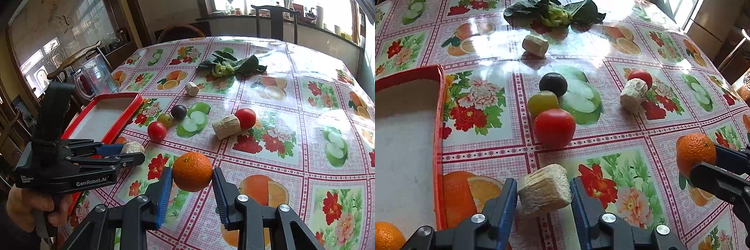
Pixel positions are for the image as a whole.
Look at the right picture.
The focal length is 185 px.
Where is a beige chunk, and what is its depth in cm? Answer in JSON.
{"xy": [544, 194], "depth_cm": 10.2}
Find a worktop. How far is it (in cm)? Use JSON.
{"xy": [611, 137], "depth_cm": 16.8}
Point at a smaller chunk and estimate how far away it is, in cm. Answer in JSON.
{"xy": [535, 46], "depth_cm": 20.0}
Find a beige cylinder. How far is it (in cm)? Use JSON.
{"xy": [633, 98], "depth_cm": 17.1}
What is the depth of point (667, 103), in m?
0.208
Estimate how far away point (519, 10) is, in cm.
25.7
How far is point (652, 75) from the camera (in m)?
0.237
